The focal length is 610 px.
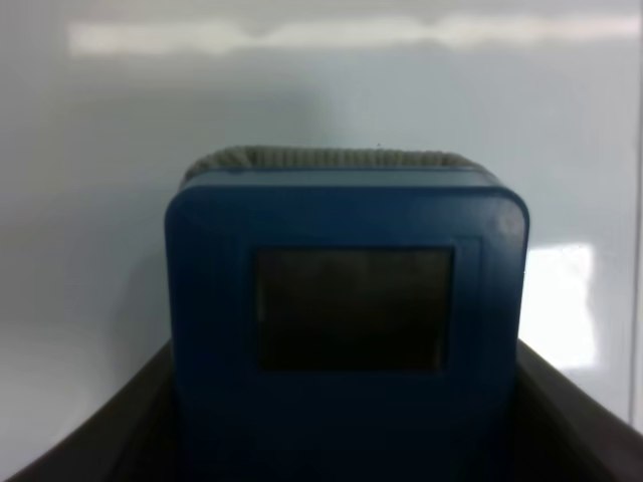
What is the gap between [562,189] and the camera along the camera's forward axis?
195 mm

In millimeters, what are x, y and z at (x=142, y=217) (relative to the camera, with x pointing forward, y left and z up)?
(184, 55, 7)

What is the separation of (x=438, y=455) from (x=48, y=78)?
0.147 meters

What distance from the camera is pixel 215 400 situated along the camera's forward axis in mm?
96

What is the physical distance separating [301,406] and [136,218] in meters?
0.107

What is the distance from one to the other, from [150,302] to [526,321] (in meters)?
0.120

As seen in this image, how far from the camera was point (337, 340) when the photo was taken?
0.095 meters

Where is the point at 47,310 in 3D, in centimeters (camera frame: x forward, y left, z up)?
(18.4, 8.2, -2.0)

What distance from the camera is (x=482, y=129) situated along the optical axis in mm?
191

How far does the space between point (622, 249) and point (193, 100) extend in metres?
0.143

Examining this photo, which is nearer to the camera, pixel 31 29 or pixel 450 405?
pixel 450 405

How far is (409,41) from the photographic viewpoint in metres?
0.187

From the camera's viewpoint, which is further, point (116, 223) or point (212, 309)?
point (116, 223)

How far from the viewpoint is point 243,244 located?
0.298ft

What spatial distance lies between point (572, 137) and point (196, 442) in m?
0.152

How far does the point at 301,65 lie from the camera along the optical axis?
18.5 centimetres

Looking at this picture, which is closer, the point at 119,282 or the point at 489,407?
the point at 489,407

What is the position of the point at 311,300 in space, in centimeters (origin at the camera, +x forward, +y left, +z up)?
(9.4, 0.2, -0.9)

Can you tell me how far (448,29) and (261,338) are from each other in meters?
0.132

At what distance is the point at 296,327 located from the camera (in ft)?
0.310

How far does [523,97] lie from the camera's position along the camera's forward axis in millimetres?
191
